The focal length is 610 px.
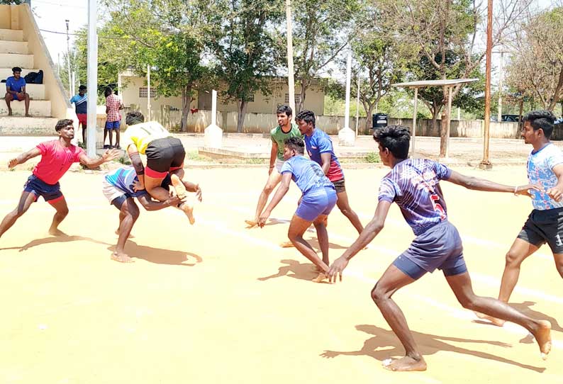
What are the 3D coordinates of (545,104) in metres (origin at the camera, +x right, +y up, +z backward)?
(13.97, 4.63, -32.22)

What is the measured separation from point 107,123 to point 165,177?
34.5 ft

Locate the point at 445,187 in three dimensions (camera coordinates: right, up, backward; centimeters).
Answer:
(384, 11, -1426)

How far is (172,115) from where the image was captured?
1577 inches

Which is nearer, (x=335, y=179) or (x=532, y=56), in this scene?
(x=335, y=179)

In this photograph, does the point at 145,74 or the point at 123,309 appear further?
the point at 145,74

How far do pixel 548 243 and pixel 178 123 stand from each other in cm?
3635

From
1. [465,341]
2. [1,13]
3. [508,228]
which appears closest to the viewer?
[465,341]

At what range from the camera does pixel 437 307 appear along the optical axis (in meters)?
5.93

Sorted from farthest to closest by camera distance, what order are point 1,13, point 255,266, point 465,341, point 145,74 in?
point 145,74 → point 1,13 → point 255,266 → point 465,341

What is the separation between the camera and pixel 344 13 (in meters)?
38.9

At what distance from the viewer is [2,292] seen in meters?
5.88

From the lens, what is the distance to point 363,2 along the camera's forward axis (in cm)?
3803

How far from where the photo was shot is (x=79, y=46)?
47.3m

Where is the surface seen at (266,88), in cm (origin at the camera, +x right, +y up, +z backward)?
(-98, 694, -4100)

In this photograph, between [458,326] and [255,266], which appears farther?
[255,266]

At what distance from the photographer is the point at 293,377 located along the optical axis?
4.13 metres

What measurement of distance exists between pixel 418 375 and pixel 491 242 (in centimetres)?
515

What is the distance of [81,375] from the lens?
4078 mm

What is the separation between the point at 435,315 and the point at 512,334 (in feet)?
2.35

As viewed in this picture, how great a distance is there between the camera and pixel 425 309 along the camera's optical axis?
5.85 m

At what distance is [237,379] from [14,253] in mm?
4388

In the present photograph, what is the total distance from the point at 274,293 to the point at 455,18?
1912 cm
